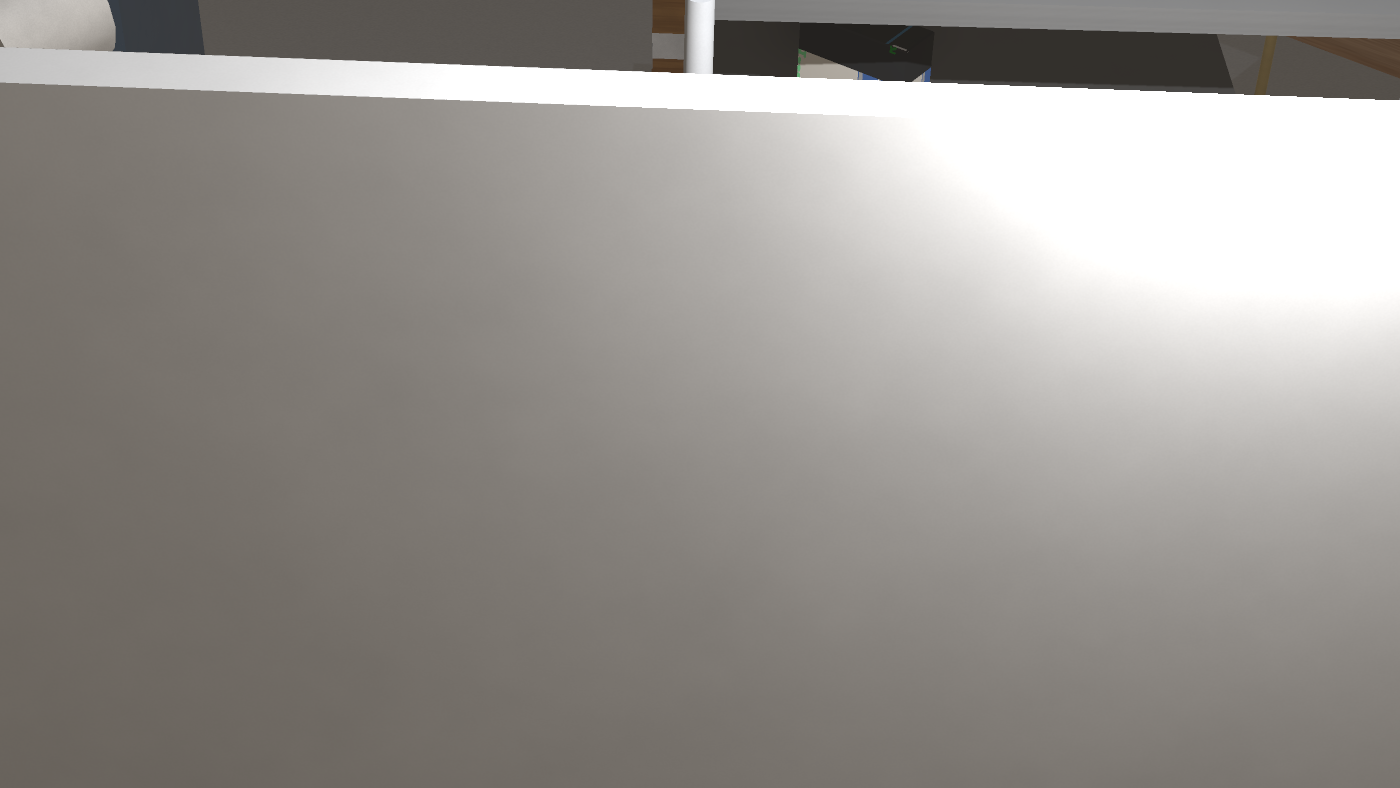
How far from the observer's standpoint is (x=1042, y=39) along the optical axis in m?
1.384

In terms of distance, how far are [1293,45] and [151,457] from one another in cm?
266.4

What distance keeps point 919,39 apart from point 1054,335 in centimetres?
52.2

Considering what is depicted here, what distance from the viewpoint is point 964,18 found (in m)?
0.982

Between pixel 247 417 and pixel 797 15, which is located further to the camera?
pixel 797 15

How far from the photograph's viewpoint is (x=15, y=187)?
0.696m

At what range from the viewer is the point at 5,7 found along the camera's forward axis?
4.247ft

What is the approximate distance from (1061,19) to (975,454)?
30.1 cm

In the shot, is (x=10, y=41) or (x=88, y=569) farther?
(x=10, y=41)

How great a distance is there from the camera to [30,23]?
1.299 metres

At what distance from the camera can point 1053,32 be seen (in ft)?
4.563

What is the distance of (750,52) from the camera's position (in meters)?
1.364

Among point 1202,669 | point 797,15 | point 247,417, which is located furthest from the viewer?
point 797,15

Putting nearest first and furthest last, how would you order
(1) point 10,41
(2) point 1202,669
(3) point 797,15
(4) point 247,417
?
(4) point 247,417 < (2) point 1202,669 < (3) point 797,15 < (1) point 10,41

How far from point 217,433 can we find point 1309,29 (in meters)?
0.504

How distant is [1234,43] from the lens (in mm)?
3181

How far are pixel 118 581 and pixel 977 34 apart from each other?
74.9 centimetres

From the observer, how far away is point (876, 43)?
47.64 inches

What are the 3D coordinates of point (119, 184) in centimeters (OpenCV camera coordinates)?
(-17.4, -6.3, 69.4)

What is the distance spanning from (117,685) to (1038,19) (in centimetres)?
46.6

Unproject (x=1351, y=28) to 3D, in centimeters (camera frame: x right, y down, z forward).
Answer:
(27.7, -15.5, 98.2)

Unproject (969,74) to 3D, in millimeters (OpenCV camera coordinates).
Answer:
(157, -187, 1350)

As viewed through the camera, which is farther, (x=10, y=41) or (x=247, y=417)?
(x=10, y=41)
